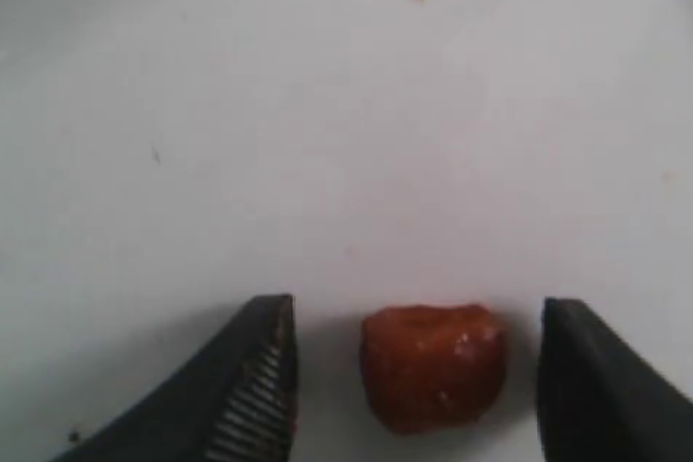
Give me the width of the loose date at [431, 363], please. Use cm. ~2.4 cm
In this picture, how far from the camera is the loose date at [431, 363], in cm? ~11.1 cm
